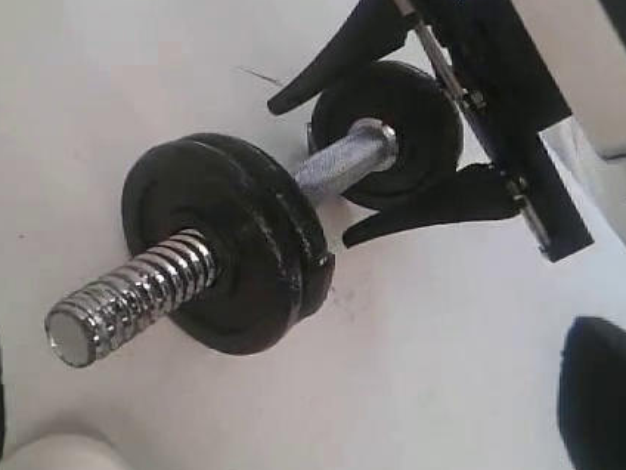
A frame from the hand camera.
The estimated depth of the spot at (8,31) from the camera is 31.1 cm.
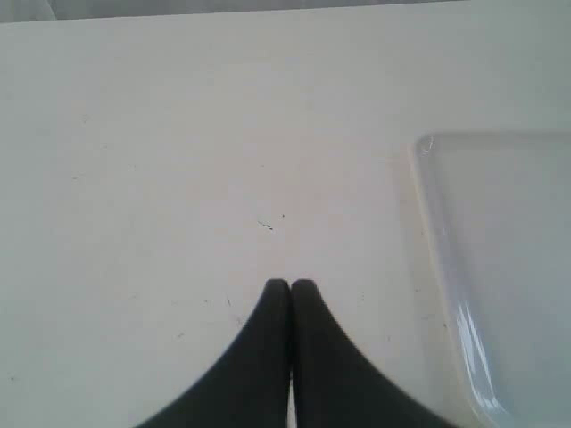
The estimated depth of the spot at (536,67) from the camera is 49.5 cm.
